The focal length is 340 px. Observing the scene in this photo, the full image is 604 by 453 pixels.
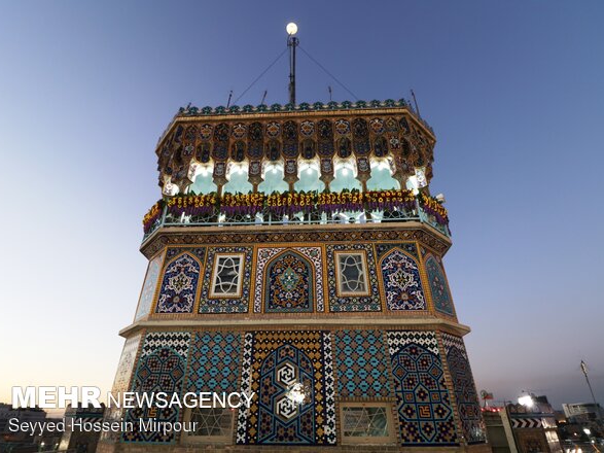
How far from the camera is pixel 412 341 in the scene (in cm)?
915

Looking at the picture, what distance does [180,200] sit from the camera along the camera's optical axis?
11716mm

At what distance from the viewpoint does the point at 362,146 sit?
40.7 ft

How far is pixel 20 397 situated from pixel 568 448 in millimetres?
19202

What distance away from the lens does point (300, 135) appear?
41.4 ft

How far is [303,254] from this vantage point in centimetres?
1070

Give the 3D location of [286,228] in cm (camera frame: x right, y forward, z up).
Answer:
(-50, 1101, -5)

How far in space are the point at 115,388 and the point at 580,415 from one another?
78623 millimetres

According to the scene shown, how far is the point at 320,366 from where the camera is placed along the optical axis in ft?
29.2

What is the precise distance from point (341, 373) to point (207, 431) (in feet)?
12.3

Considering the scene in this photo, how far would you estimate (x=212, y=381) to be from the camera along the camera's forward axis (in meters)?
8.86

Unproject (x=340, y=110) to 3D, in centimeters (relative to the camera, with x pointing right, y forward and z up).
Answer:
(145, 1281, 441)

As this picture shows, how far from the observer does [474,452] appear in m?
8.12

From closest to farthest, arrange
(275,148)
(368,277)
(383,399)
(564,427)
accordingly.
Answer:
(383,399)
(368,277)
(275,148)
(564,427)

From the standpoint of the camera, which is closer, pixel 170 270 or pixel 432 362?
pixel 432 362

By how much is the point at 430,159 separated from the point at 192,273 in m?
10.1

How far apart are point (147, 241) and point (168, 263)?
1.58 m

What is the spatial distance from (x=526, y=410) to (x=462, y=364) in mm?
5622

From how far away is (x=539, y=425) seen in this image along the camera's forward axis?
33.5 feet

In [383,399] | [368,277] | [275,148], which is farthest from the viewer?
[275,148]

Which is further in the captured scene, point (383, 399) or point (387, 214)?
point (387, 214)

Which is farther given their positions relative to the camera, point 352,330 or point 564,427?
point 564,427

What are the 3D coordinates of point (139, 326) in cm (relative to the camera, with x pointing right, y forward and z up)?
(-468, 977, -288)
